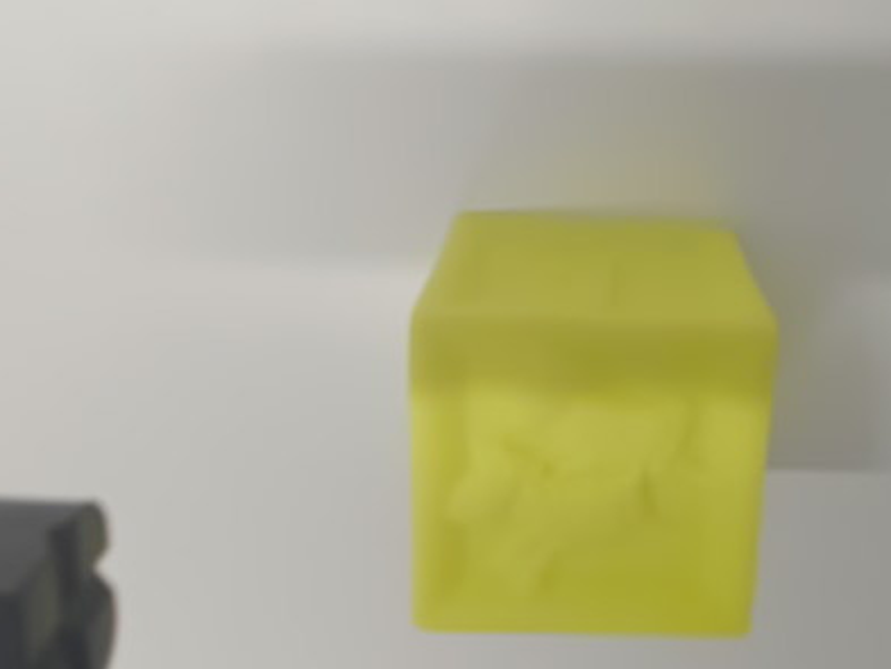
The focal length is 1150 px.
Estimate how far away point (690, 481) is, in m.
0.175
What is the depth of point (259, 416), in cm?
23.3
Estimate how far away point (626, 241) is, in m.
0.209
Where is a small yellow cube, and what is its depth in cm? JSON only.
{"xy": [595, 352], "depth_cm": 17.0}
